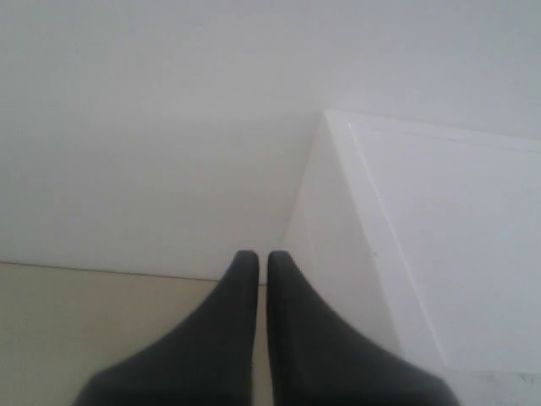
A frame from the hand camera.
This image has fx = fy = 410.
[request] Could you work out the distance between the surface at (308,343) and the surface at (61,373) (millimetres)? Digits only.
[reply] 388
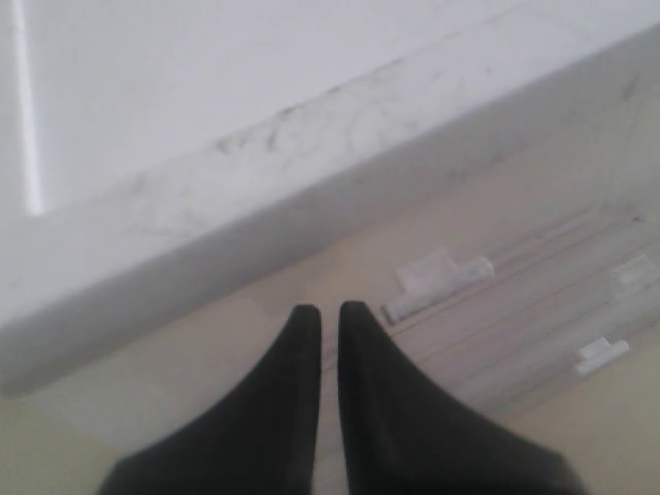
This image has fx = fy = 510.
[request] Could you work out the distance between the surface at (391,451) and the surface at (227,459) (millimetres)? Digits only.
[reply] 19
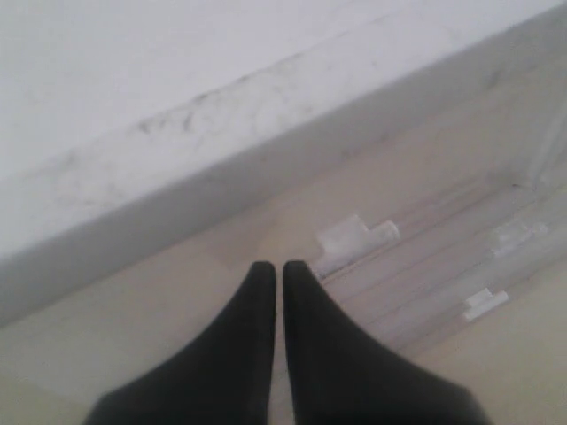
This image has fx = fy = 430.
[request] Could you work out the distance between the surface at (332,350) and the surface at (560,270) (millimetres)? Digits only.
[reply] 286
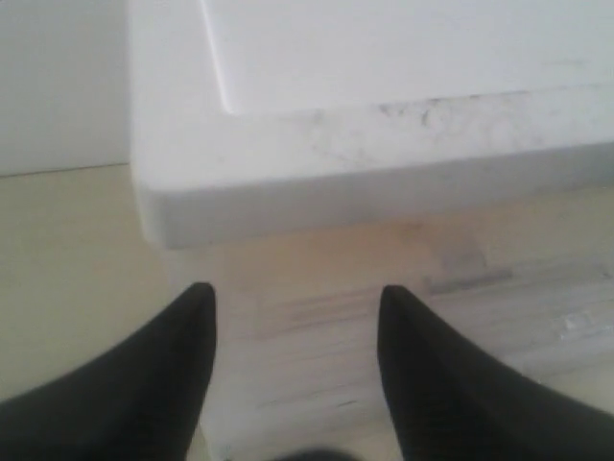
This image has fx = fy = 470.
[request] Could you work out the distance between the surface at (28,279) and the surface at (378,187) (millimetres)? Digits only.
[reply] 314
